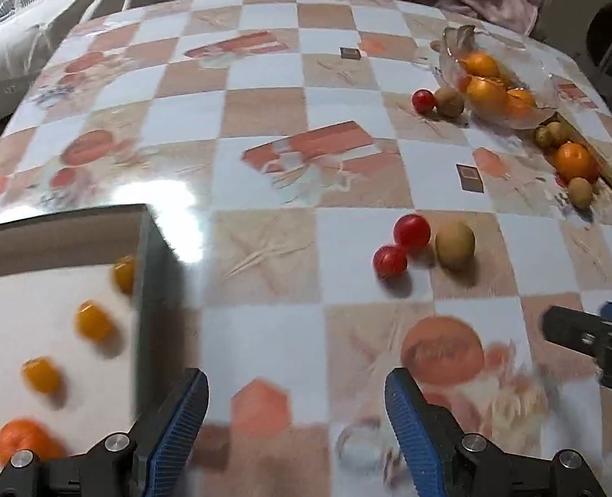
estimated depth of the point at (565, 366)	7 in.
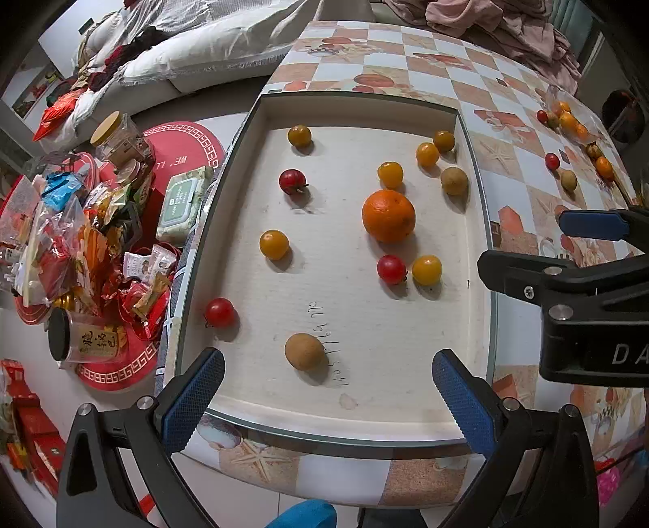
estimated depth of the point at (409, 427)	6 in.
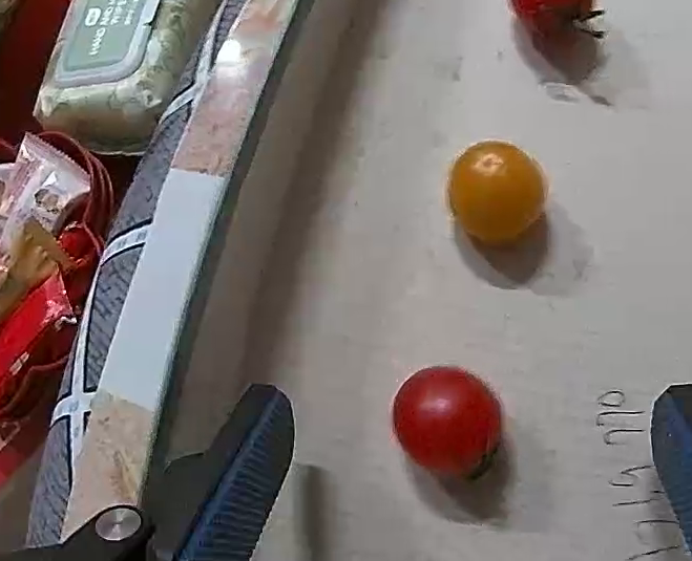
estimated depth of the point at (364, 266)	6 in.
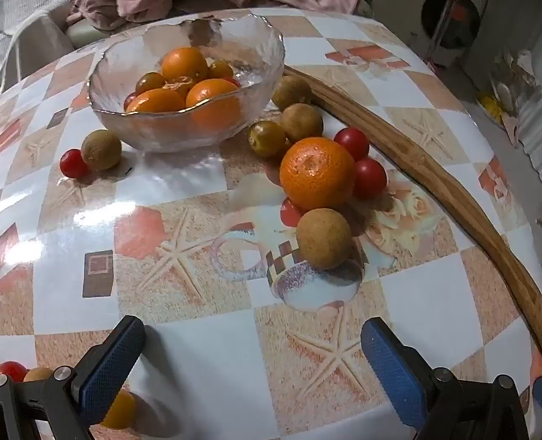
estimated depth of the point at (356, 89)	8 in.
